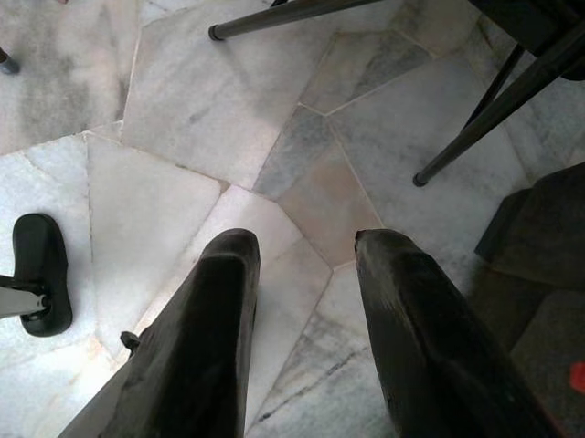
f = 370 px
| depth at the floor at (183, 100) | 24.7 inches |
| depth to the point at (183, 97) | 24.7 inches |
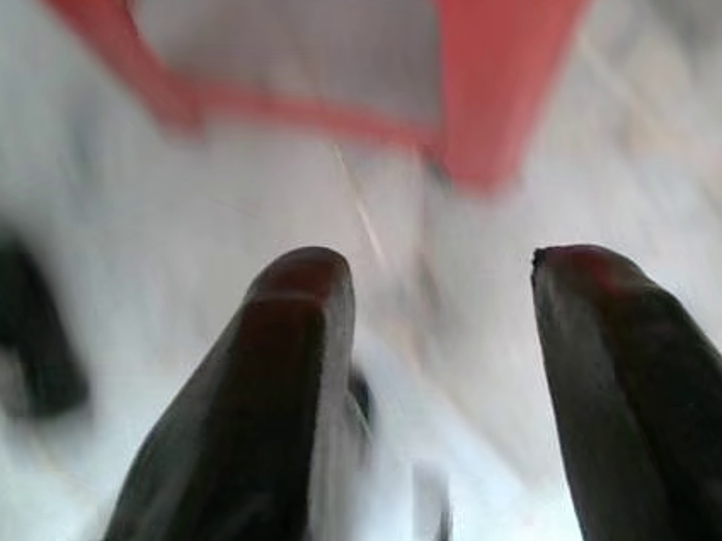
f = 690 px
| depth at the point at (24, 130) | 25.7 inches |
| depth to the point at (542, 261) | 3.8 inches |
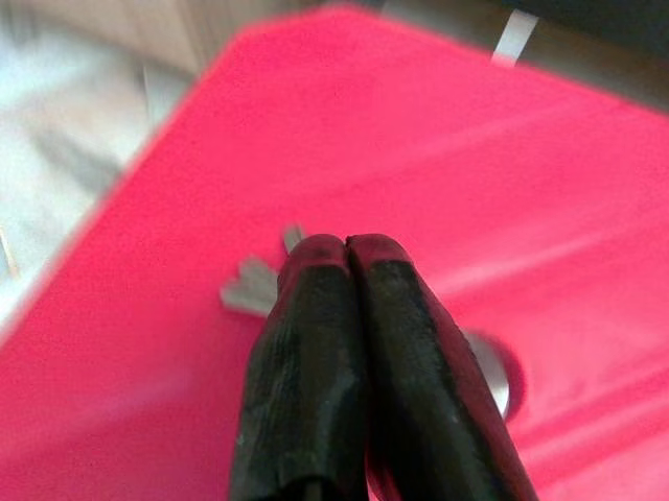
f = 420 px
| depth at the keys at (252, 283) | 5.0 inches |
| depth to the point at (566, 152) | 6.2 inches |
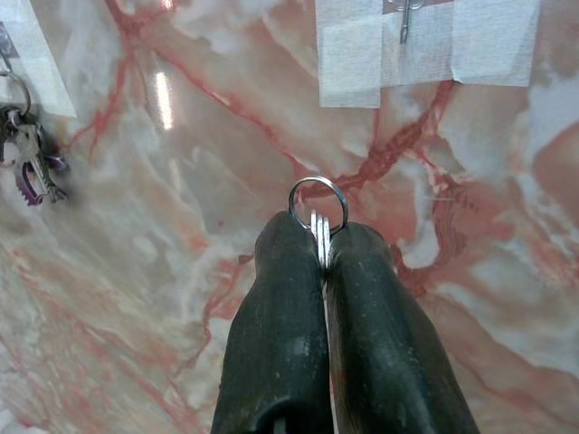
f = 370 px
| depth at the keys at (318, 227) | 4.2 inches |
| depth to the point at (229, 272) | 11.9 inches |
